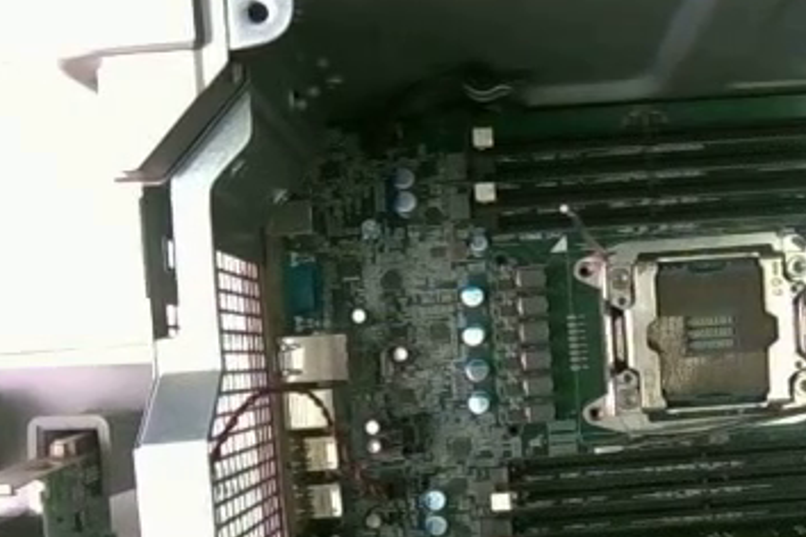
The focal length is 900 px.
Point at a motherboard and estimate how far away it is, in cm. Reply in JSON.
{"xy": [700, 372], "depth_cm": 34.9}
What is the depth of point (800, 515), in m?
0.351
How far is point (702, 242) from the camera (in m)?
0.349
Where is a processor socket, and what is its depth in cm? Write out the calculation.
Position in the image: (709, 319)
Endpoints: (703, 240), (713, 419)
Apparent span = sqrt((713 - 703)^2 + (419 - 240)^2) = 179 px
Actual span ≈ 7.0 cm
Depth = focal length * actual span / apparent span = 900 * 7.0 / 179 = 35.2 cm
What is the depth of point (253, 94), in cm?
21.8
